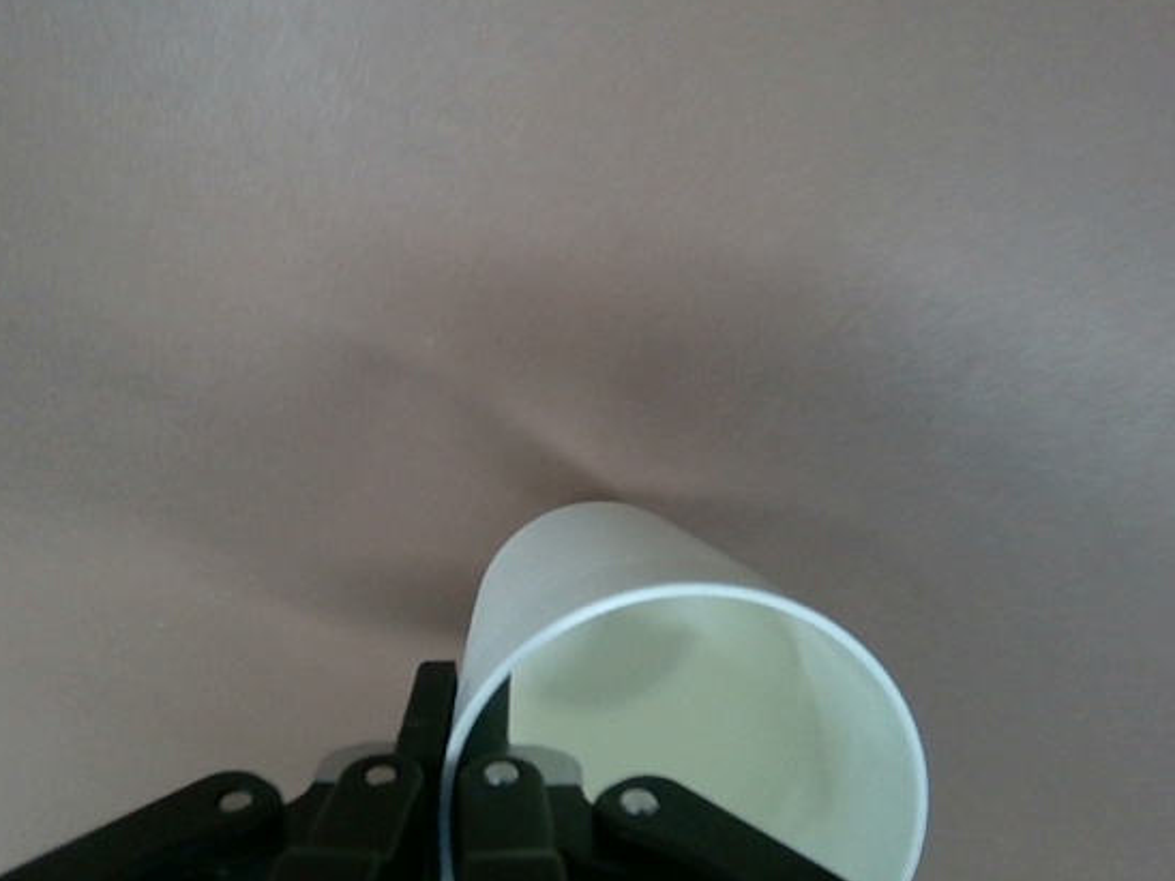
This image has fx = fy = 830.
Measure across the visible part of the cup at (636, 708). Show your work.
Actual size ≈ 7.6 cm
Opposite edges: (454, 716), (902, 698)
Apparent size = √((902 - 454)² + (716 - 698)²) = 448 px
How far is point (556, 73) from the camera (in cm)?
19.7
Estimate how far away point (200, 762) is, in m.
0.249
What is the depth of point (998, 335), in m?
0.212
